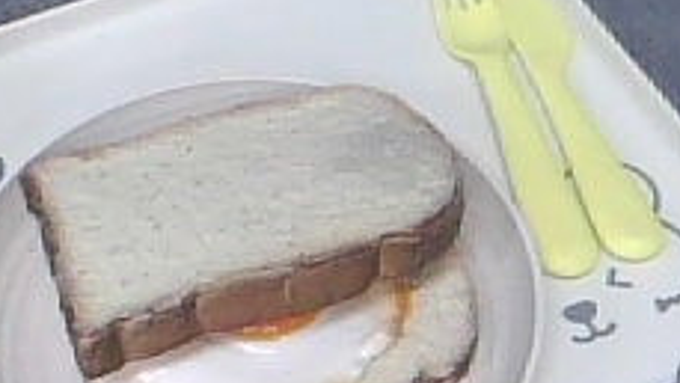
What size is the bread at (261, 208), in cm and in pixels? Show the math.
Actual size ≈ 13.9 cm
Edge pixels: (51, 273), (451, 150)
Size in pixels = √((451 - 51)² + (273 - 150)²) = 418 px
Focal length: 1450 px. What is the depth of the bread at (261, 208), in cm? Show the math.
Depth = focal length × actual size / size in pixels = 1450 × 13.9 / 418 = 48.2 cm
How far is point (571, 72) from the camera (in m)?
0.56
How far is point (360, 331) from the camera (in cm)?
47.4
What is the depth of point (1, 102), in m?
0.58
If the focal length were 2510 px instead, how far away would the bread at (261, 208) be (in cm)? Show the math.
Depth = focal length × actual size / size in pixels = 2510 × 13.9 / 418 = 83.5 cm
